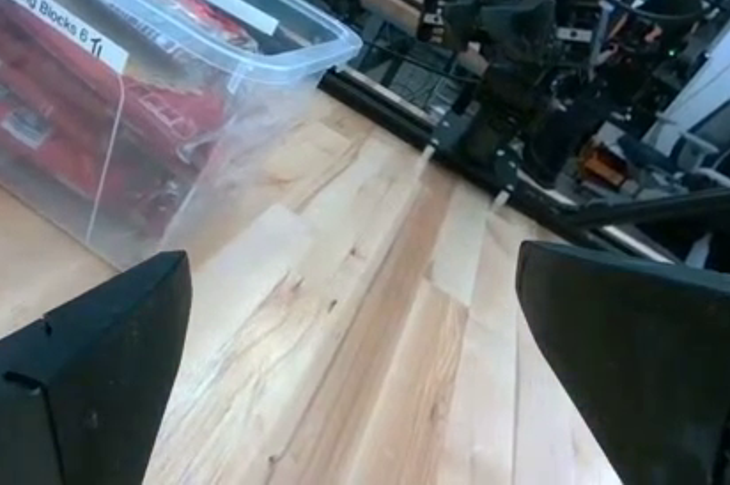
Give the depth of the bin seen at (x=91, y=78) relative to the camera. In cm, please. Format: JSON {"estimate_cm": 28.6}
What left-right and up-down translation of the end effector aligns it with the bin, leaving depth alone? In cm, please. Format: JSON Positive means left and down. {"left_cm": 11.5, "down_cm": -0.2}
